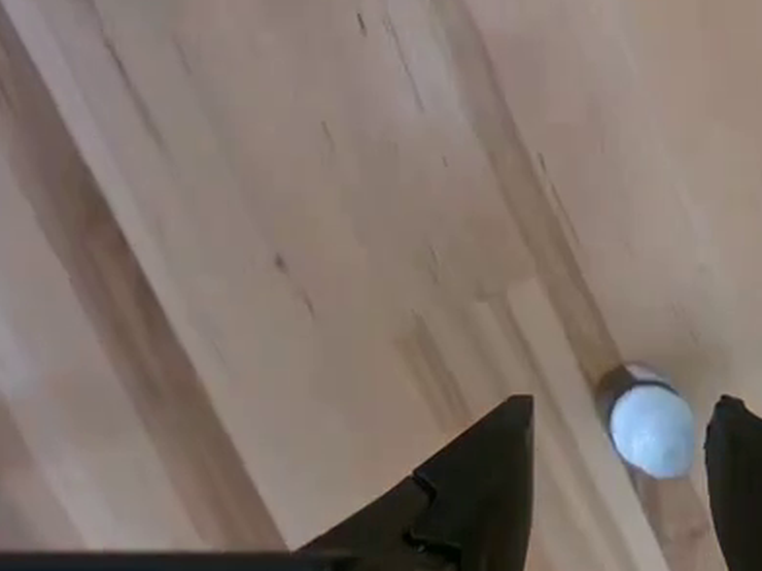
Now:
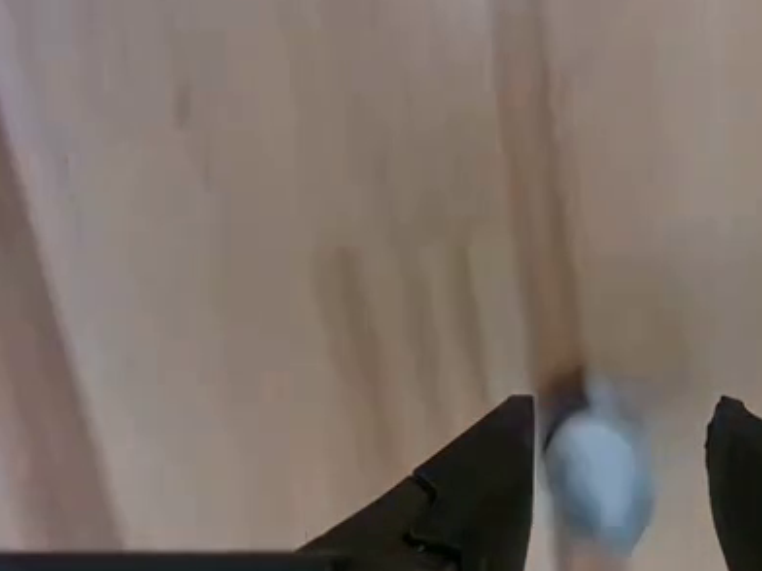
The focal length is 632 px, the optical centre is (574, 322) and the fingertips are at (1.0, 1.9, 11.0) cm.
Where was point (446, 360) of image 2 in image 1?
[509, 372]
